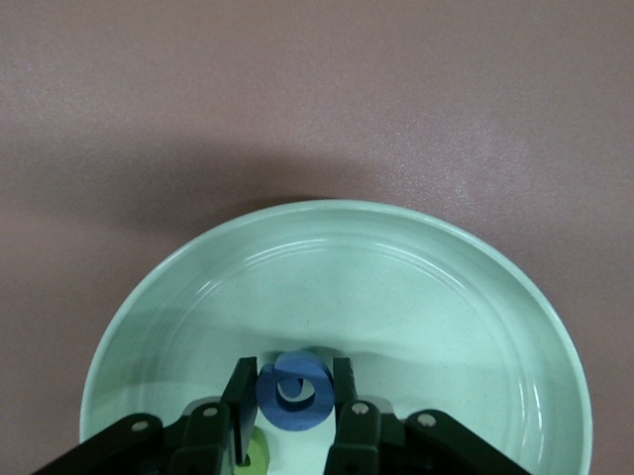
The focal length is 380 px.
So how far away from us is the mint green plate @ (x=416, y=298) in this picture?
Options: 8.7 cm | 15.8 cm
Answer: 15.8 cm
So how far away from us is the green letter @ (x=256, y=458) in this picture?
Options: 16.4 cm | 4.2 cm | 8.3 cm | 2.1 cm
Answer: 16.4 cm
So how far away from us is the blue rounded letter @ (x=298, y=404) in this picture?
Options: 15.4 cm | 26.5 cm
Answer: 15.4 cm
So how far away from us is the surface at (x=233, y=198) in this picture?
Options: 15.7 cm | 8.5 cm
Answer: 15.7 cm
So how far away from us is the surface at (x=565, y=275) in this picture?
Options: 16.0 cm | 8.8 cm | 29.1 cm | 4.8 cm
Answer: 16.0 cm
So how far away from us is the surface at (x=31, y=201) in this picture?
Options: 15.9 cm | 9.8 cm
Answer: 15.9 cm
